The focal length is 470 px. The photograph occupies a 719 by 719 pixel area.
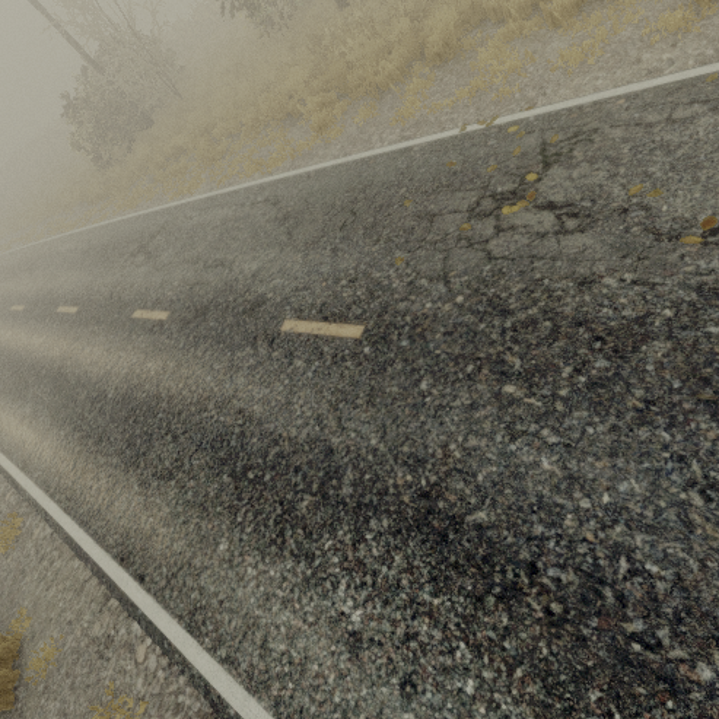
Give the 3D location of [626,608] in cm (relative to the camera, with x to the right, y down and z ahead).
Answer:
(166, 153, 300)

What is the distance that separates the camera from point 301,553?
4.64 meters

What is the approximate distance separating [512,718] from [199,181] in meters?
13.6

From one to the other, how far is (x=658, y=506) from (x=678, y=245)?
220 centimetres

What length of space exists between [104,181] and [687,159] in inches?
860

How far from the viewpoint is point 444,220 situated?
576cm

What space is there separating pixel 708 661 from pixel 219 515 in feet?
14.9

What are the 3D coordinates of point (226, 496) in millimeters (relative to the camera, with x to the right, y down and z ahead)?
(-1526, 1558, 5604)

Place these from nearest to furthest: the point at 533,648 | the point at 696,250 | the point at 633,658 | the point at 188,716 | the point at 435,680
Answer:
the point at 633,658 → the point at 533,648 → the point at 435,680 → the point at 696,250 → the point at 188,716

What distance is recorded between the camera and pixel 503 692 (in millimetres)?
3206

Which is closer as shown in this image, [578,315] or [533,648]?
[533,648]

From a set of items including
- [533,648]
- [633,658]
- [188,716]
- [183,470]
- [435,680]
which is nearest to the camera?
[633,658]

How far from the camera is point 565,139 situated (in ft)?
17.4

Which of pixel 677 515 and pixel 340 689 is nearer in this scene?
pixel 677 515

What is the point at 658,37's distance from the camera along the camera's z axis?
5.45 m

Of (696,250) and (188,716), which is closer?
(696,250)

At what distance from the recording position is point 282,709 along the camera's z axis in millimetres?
4090

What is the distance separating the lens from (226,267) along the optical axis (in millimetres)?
8561

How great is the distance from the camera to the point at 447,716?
334cm

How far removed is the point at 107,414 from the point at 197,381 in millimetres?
2362

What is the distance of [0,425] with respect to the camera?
11279mm

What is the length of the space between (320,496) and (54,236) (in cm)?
2038

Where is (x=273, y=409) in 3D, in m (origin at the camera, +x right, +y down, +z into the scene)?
(-1.05, 0.58, 5.83)
